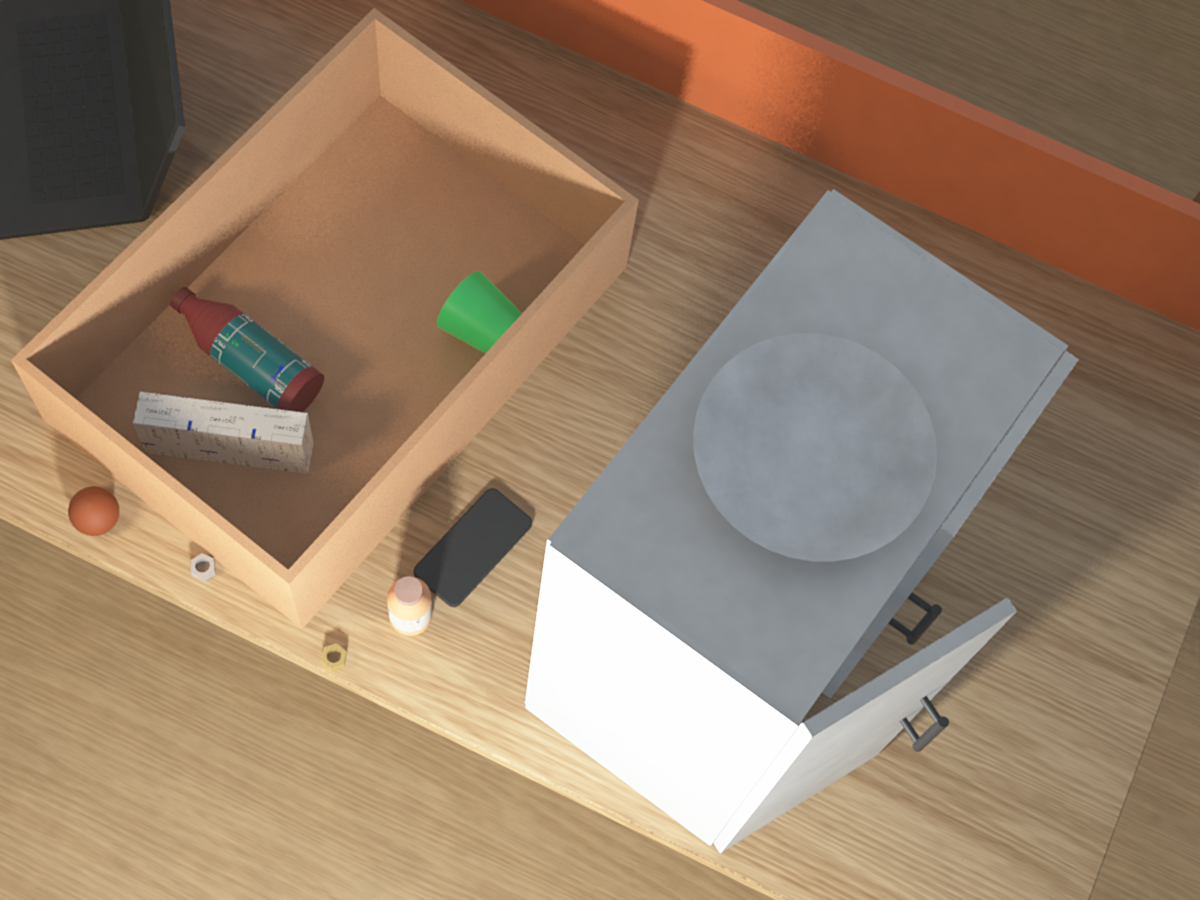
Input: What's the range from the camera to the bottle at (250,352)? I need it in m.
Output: roughly 2.15 m
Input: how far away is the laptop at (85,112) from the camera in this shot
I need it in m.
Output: roughly 2.31 m
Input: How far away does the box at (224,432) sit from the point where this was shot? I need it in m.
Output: roughly 2.08 m
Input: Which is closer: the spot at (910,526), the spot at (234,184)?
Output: the spot at (910,526)
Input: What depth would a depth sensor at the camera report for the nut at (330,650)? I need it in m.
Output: roughly 2.09 m
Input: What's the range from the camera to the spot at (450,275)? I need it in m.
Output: roughly 2.28 m
